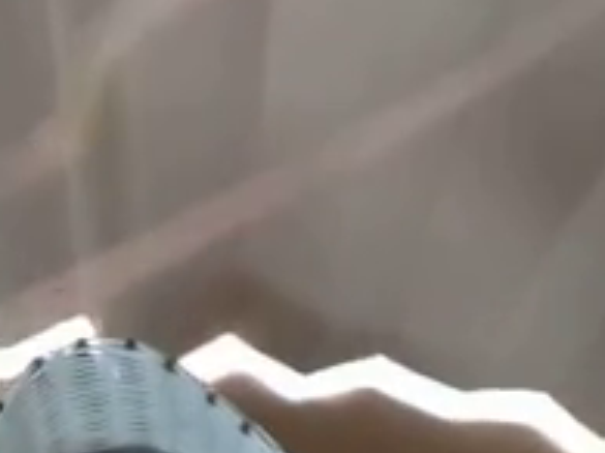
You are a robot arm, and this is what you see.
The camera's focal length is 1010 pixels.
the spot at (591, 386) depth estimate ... 119.5 cm
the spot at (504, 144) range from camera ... 90.2 cm
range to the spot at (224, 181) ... 90.5 cm
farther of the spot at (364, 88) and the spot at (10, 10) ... the spot at (364, 88)
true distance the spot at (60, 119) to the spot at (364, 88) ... 24.4 cm
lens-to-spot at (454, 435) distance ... 123.6 cm
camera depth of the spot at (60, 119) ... 80.3 cm
